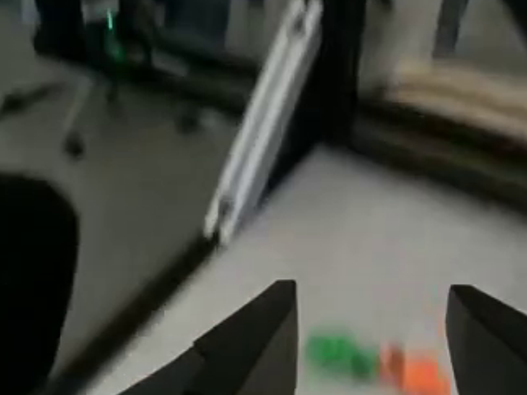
If I want the fingers aimed exactly at the orange trinket near (418, 379), how do I shift them without going forward (cm)?
Right by 3.2 cm, then down by 9.3 cm
If I wanted my jaws lined up with the green trinket near (334, 355), how far would I slide sideways (cm)?
Left by 0.5 cm
How much further along its pointing direction must the tool tip go to reach the level of the orange trinket near (418, 379) (cm)?
~9.6 cm
Camera-to-green trinket near (334, 355) range (cm)?
~24.2 cm
